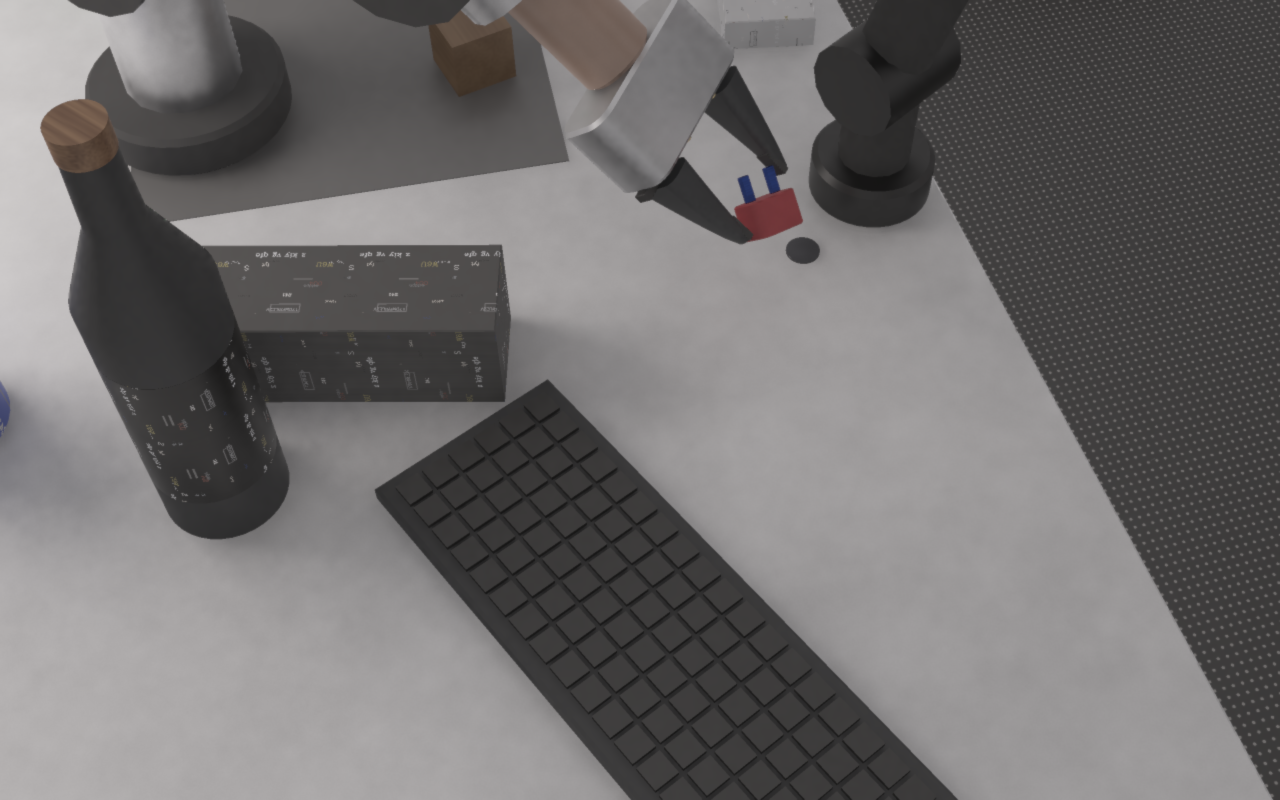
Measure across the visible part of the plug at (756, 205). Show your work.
True span: about 3.8 cm
Opposite edges: (736, 214), (793, 192)
Apparent span = sqrt((793 - 736)^2 + (214 - 192)^2) = 61 px
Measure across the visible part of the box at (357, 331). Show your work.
True span: about 9.8 cm
Opposite edges: (357, 245), (357, 401)
Apparent span = 401 - 245 = 156 px
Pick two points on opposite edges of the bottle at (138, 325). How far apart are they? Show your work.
True span: about 7.5 cm
Opposite edges: (88, 350), (223, 284)
Apparent span = sqrt((223 - 88)^2 + (350 - 284)^2) = 150 px
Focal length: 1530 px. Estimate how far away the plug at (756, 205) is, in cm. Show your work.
Depth = focal length * true span / apparent span = 1530 * 3.8 / 61 = 95.3 cm
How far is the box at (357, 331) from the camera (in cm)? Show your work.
Depth = focal length * true span / apparent span = 1530 * 9.8 / 156 = 96.1 cm
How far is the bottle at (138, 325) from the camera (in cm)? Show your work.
Depth = focal length * true span / apparent span = 1530 * 7.5 / 150 = 76.5 cm
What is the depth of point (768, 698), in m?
0.826
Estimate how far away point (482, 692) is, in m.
0.848
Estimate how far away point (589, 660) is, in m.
0.841
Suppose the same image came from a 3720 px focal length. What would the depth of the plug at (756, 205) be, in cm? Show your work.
Depth = focal length * true span / apparent span = 3720 * 3.8 / 61 = 231.7 cm
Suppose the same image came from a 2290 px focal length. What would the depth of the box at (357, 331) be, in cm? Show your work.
Depth = focal length * true span / apparent span = 2290 * 9.8 / 156 = 143.9 cm
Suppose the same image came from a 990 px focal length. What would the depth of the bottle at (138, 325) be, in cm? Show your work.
Depth = focal length * true span / apparent span = 990 * 7.5 / 150 = 49.5 cm
